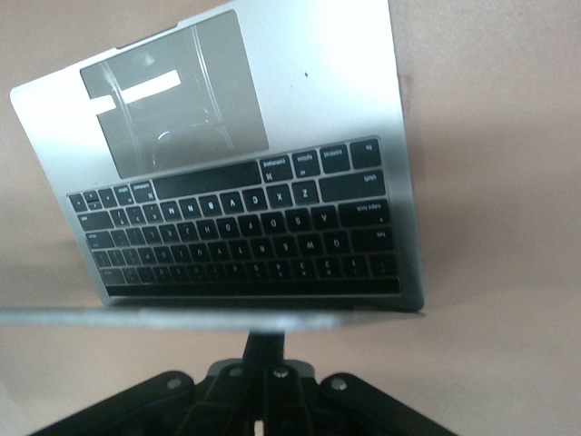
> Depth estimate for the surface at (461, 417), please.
I'd say 0.257m.
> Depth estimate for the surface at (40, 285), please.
I'd say 0.381m.
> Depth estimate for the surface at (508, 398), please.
I'd say 0.239m.
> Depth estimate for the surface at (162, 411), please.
I'd say 0.101m.
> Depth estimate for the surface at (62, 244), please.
I'd say 0.343m.
